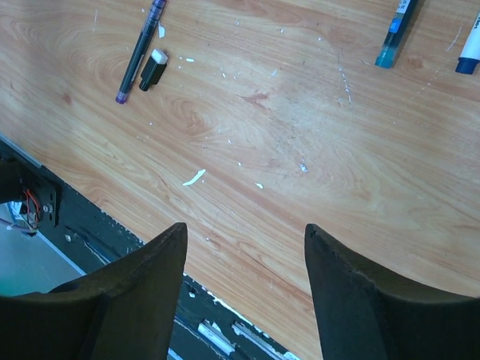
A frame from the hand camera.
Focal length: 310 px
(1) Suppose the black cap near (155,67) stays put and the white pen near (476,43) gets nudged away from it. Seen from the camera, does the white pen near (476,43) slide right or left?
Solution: Right.
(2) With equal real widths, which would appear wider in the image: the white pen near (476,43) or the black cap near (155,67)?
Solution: The white pen.
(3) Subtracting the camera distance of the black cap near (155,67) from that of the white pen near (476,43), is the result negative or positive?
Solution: Negative.
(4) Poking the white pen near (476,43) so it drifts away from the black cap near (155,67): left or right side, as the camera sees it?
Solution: Left.
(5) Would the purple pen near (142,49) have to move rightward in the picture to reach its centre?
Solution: Yes.
